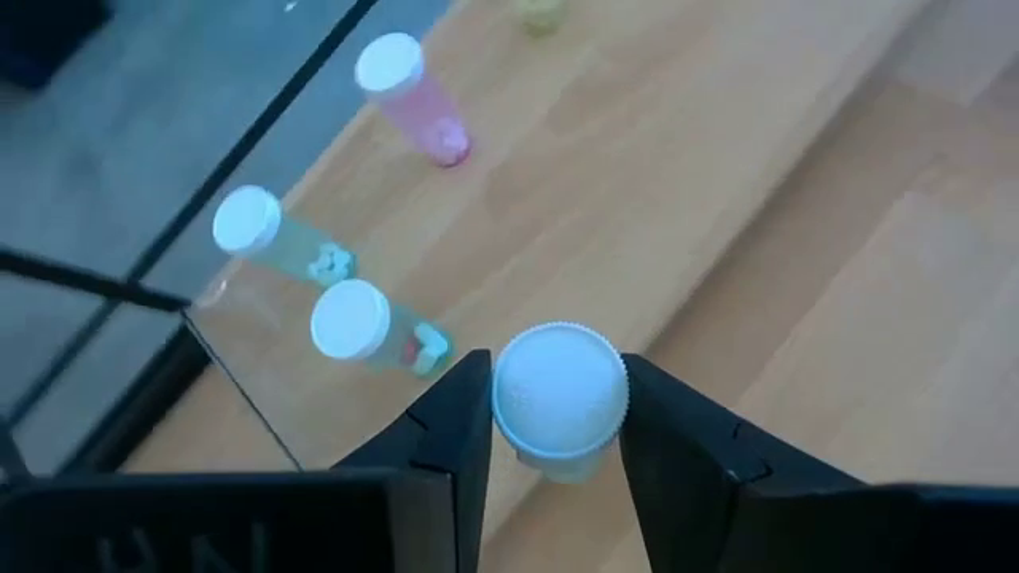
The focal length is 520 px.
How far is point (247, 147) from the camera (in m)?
1.612
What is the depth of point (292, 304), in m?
0.253
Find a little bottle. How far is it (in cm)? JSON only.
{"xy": [257, 231], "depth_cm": 19.3}
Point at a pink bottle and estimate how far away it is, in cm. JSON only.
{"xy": [398, 85], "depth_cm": 19.4}
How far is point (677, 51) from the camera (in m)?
0.229
